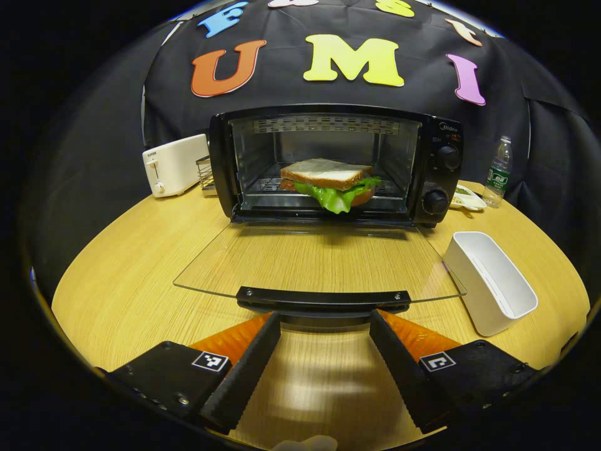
**What is the depth value of pixel (375, 113) in metres? Format: JSON**
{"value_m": 0.177}

**How far is pixel (461, 281) from where the picture was taken in metres? Format: JSON**
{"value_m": 0.144}

**Tell me how far into the scene pixel (367, 351) sits, measured from the camera. Use metres. Format: JSON**
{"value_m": 0.127}

